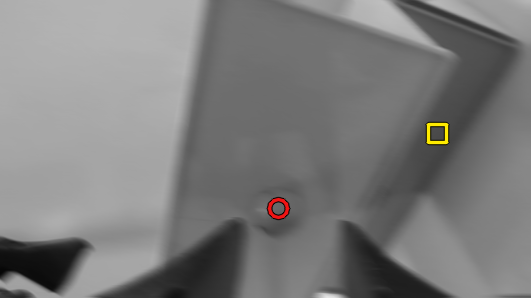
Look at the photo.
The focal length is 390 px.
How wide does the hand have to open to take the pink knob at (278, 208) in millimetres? about 19 mm
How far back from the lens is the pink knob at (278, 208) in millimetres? about 148 mm
